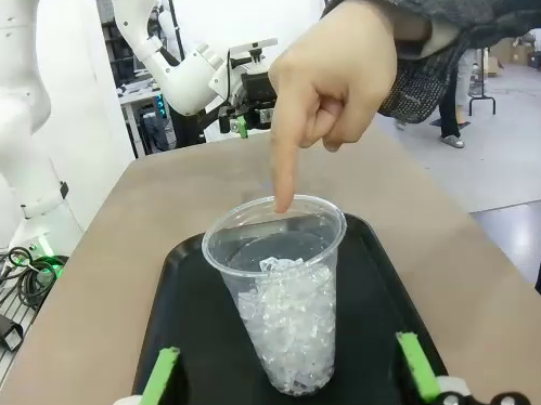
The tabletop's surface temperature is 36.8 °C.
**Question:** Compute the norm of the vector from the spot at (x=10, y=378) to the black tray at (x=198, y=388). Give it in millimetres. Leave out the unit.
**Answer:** 229

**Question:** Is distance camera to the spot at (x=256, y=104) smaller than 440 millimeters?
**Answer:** no

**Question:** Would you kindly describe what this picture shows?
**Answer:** A hand points down into a clear plastic cup partly filled with clear, ice-like pieces on a black tray on a tan table, with white robot arms and a workspace behind.

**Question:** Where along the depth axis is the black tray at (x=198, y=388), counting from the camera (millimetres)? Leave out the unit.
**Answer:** 307

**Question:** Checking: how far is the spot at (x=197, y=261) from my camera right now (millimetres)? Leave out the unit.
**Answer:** 481

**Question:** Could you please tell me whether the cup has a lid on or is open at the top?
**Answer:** Open at the top

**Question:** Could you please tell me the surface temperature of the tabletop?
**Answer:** 36.8 °C

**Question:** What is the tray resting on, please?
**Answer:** The tan table

